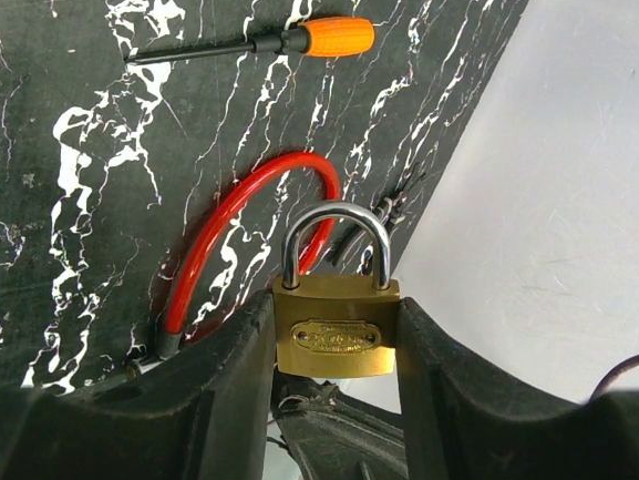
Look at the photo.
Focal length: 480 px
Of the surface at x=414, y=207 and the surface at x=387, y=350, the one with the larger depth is the surface at x=414, y=207.
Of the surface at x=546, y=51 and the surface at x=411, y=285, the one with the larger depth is the surface at x=411, y=285.
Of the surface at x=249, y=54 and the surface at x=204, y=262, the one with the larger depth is the surface at x=204, y=262.
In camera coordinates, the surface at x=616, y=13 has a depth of twenty-three inches.
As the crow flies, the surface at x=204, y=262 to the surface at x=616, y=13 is twenty-three inches.
